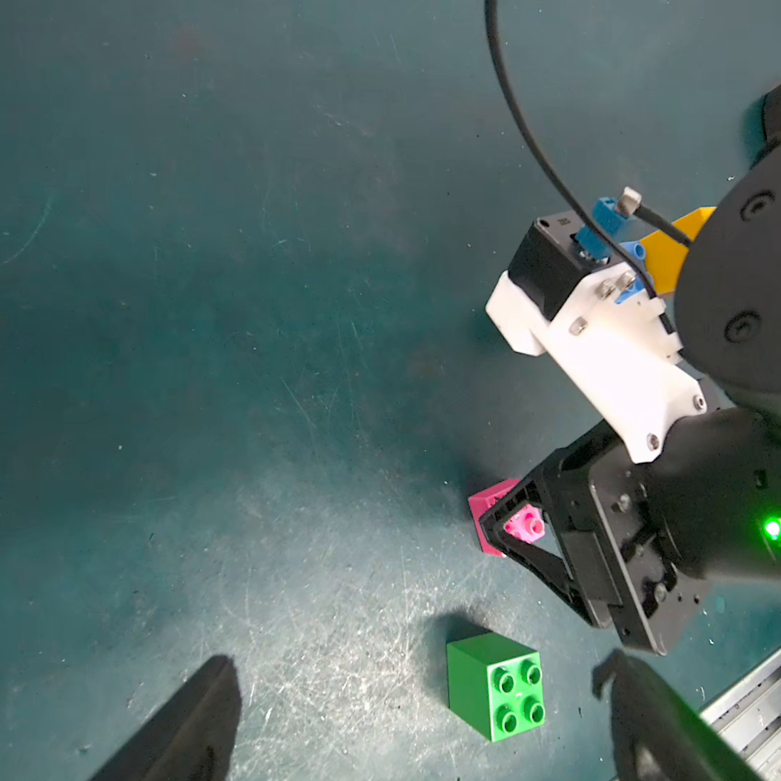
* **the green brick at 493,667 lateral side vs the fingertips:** Right
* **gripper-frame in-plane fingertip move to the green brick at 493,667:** Right by 3.2 centimetres, down by 10.8 centimetres
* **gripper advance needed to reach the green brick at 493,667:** 8.7 centimetres
